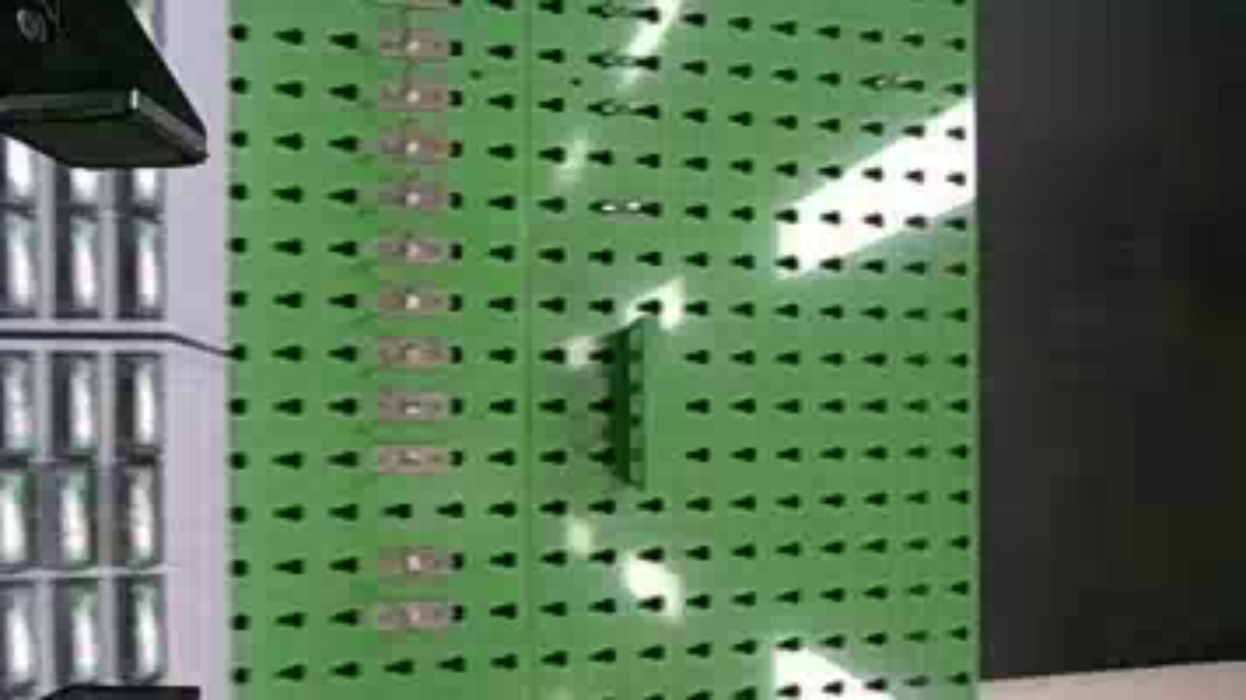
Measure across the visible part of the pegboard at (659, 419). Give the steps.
Actual size: about 76.3 cm
Opposite edges: (232, 419), (974, 419)
Size in the image = 974 - 232 = 742 px
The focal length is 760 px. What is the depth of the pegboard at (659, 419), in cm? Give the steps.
Depth = focal length * actual size / size in the image = 760 * 76.3 / 742 = 78.2 cm
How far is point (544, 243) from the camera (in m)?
0.744
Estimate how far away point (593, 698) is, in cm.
75.0
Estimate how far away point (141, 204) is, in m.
0.537
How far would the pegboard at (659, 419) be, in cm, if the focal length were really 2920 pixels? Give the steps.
Depth = focal length * actual size / size in the image = 2920 * 76.3 / 742 = 300.3 cm
